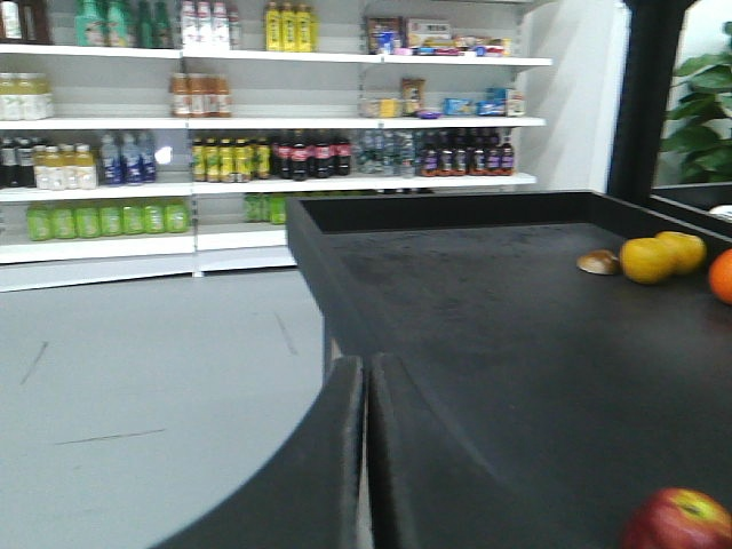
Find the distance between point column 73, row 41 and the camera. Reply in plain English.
I'd say 100.8 inches.

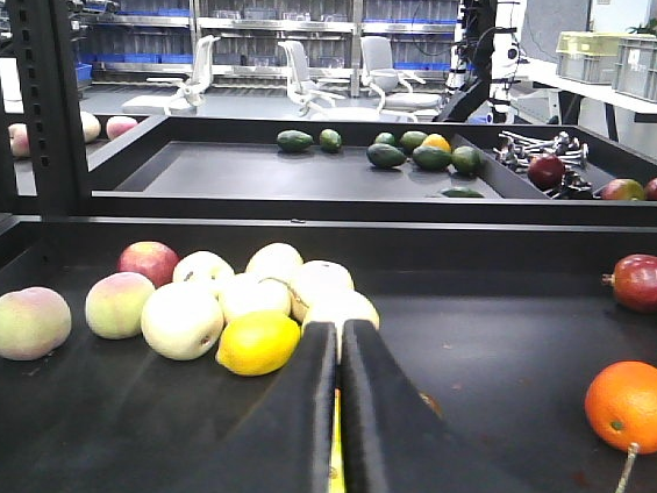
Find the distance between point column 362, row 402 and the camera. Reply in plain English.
I'd say 3.5 inches.

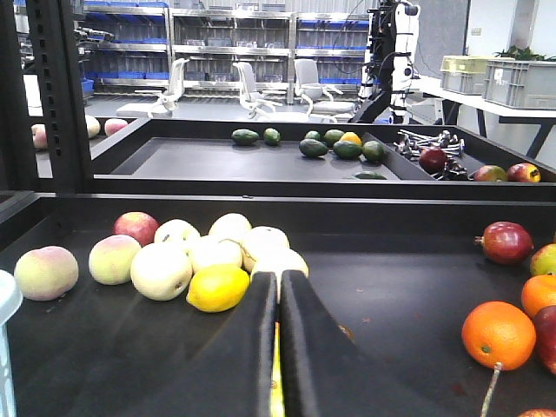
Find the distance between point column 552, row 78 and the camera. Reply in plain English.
I'd say 83.8 inches.

